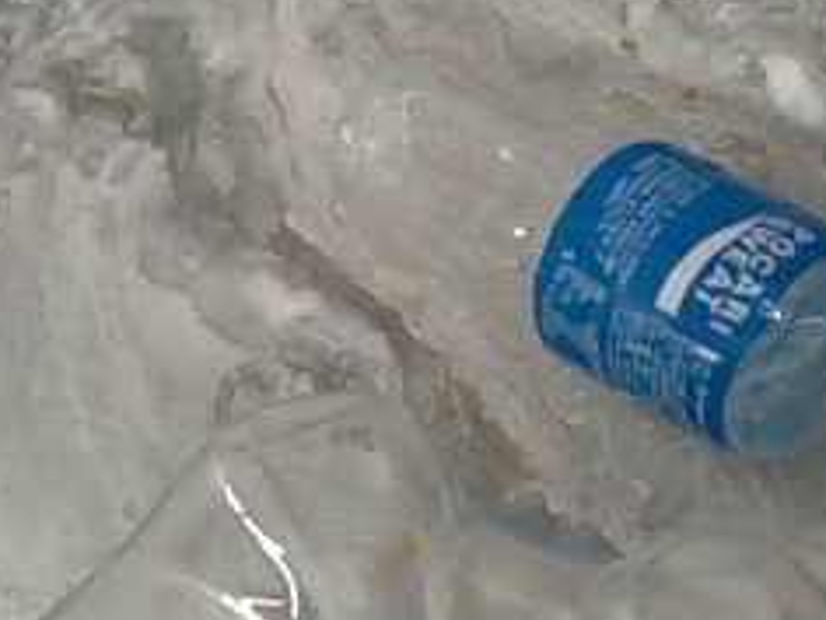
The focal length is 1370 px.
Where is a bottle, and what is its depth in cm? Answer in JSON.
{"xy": [719, 302], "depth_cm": 32.6}
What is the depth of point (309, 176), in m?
0.517
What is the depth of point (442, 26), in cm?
50.8
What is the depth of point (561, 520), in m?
0.396
